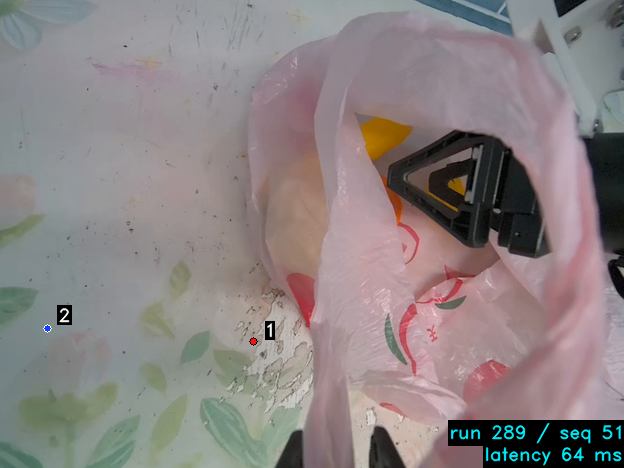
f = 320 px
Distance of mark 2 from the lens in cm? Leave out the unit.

24.2

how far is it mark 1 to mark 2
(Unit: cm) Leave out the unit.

14.6

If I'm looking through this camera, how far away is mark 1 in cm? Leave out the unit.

26.6

